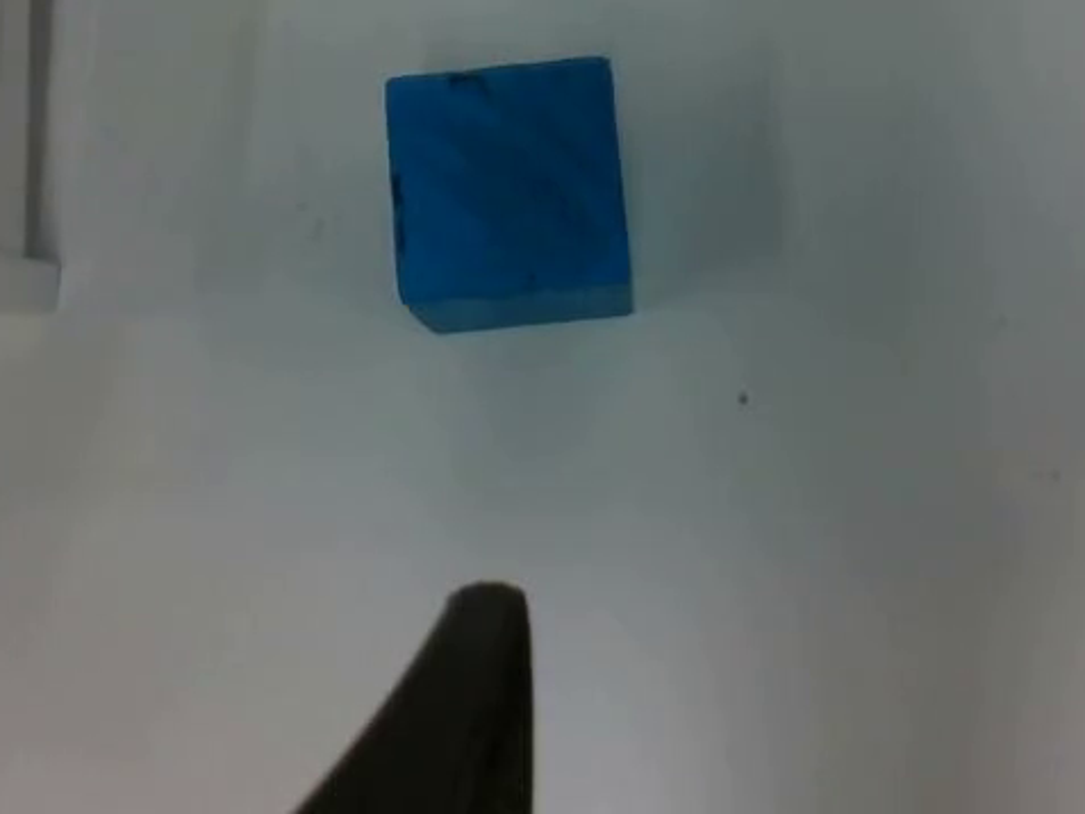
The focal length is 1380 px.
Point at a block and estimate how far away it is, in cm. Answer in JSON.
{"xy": [503, 153], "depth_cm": 29.8}
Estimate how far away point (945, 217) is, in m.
0.341
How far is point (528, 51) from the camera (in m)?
0.353
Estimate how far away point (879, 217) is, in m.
0.341
